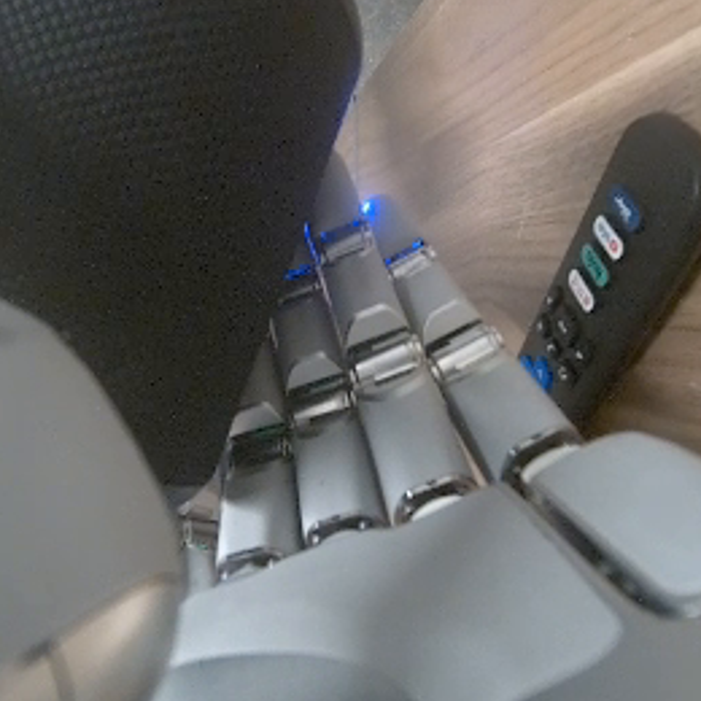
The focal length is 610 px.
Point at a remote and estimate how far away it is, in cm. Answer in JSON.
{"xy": [656, 208], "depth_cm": 16.9}
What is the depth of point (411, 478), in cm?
8.9
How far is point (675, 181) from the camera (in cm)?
16.5
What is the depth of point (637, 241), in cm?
17.5
